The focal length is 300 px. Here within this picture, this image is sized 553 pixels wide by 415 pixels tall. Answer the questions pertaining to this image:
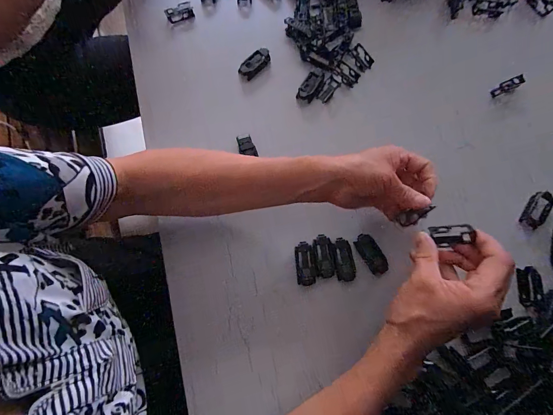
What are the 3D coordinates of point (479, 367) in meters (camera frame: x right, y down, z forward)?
(0.226, 0.177, 0.333)

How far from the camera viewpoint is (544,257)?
0.365 metres

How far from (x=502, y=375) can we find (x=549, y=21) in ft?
1.661

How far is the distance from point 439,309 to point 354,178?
0.448 feet

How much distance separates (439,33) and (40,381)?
23.75 inches

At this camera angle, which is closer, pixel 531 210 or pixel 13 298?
pixel 13 298

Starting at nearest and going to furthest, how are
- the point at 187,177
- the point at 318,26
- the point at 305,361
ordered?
the point at 187,177 → the point at 305,361 → the point at 318,26

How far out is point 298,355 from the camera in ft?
1.138

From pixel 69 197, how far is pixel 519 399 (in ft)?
1.554

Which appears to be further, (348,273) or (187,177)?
(348,273)

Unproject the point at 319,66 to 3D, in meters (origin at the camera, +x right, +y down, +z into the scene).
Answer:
(0.060, -0.199, 0.424)

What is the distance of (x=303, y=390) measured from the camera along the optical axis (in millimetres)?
329

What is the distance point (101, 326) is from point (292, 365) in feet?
0.673

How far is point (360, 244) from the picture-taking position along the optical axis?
0.365 m

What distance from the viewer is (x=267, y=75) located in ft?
1.374

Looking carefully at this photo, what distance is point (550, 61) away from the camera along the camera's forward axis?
430 millimetres

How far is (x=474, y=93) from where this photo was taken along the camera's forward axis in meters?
0.425

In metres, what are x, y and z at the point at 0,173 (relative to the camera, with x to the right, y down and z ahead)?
(-0.190, -0.024, 0.207)

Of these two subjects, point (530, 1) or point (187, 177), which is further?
point (530, 1)

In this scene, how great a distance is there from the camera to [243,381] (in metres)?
0.340

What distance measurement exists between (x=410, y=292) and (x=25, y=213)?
0.314 m

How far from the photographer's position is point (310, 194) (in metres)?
0.317

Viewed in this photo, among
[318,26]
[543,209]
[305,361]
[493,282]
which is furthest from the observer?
[318,26]
